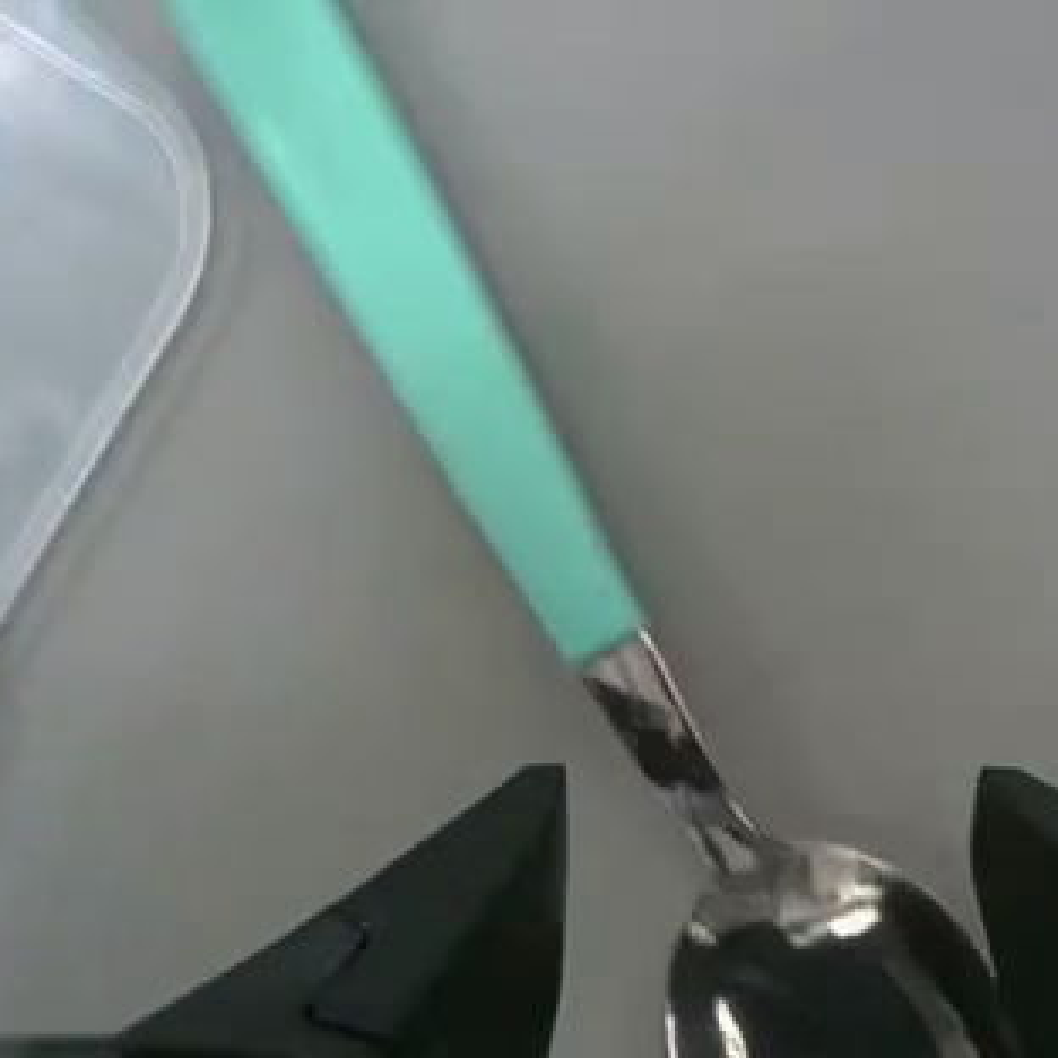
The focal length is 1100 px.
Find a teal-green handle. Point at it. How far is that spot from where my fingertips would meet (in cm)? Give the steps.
Where the fingertips would meet: pixel (776, 812), depth ≈ 11.0 cm
Teal-green handle: pixel (283, 66), depth ≈ 12.7 cm
Ahead = object depth - fingertip depth = 12.7 - 11.0 = 1.7 cm
Right of the fingertips ≈ -5.6 cm
Down from the fingertips ≈ -8.4 cm
Total distance = sqrt(ahead^2 + right^2 + down^2) = sqrt(1.7^2 + (-5.6)^2 + (-8.4)^2) = 10.2 cm
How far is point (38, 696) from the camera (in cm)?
14.6
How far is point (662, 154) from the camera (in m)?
0.130
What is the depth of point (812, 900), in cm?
11.5
